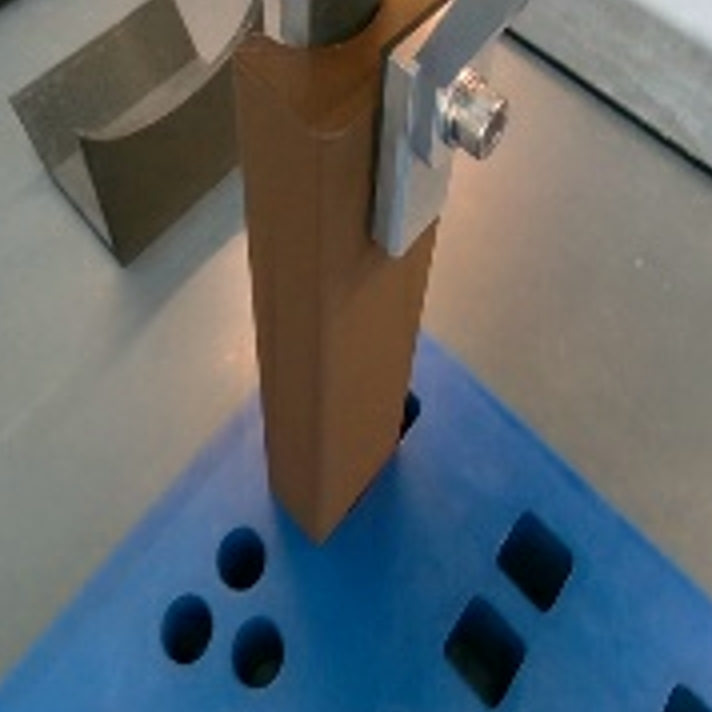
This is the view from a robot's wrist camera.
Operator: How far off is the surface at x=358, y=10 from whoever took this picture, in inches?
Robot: About 5.3 inches.
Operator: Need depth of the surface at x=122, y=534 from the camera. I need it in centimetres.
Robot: Its depth is about 29.1 centimetres.
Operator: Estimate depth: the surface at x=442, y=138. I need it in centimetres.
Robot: The depth is 12.5 centimetres.
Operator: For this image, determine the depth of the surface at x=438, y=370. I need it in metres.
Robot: I'd say 0.273 metres.
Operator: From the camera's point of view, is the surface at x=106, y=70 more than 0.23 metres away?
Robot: Yes.
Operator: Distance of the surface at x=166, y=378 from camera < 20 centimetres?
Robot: No.
